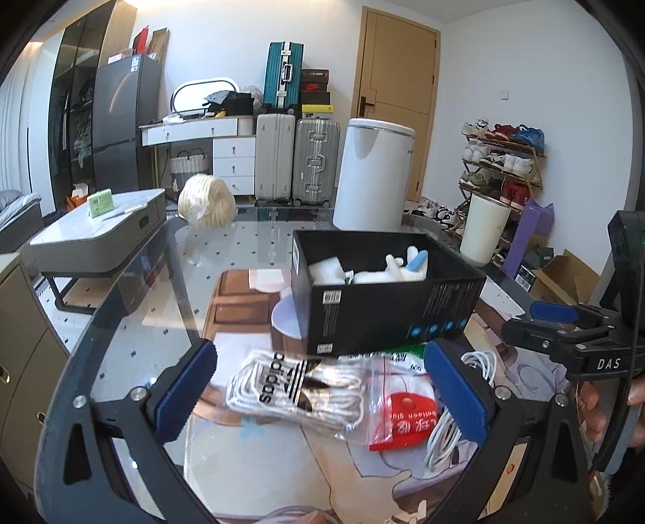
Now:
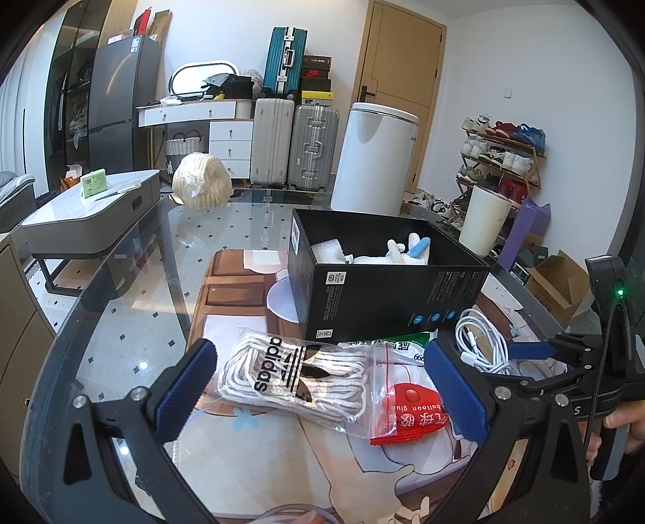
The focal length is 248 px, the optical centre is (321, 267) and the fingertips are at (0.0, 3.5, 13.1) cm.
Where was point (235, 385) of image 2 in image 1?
[242, 397]
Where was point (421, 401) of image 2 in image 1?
[417, 408]
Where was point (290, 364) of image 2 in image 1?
[292, 378]
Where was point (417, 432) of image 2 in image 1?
[414, 438]
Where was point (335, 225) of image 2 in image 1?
[333, 244]
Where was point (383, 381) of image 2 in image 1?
[380, 391]
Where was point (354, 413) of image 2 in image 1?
[353, 421]
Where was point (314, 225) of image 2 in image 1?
[313, 245]
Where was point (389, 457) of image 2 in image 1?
[387, 462]
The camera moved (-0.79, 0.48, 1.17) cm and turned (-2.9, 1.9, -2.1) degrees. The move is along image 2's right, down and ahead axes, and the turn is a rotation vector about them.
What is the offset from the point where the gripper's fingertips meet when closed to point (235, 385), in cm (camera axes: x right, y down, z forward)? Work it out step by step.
Match in image 1: (242, 397)
Lens distortion: too large to triangulate
Depth ~ 13.3 cm
Right of the camera ~ -5.2 cm
Down from the camera ~ 7.2 cm
Offset = (right, down, depth) - fingertips = (-5.2, 7.2, 13.3) - (0.0, 3.5, 13.1) = (-5.2, 3.7, 0.2) cm
Between the fingers? no
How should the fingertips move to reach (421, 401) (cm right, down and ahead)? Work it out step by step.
Match in image 1: (417, 408)
Lens distortion: significant, but it mostly cancels in the depth
Without the rotation = (417, 408) rotated by (2.9, -1.9, 2.1) degrees = (400, 393)
Disparity in x = 400 - 421 = -21 px
Pixels from centre = 400 - 321 = 79 px
Depth = (focal length * move right - pixels from centre * move ahead) / disparity = (248 * (-0.79) - 79 * 1.17) / (-21) = (-195.92 - 92.43) / (-21) = -288.35 / (-21) = 13.7 cm
Right of the camera ~ 6.6 cm
Down from the camera ~ 8.8 cm
Offset = (right, down, depth) - fingertips = (6.6, 8.8, 13.7) - (0.0, 3.5, 13.1) = (6.6, 5.3, 0.6) cm
Between the fingers? no
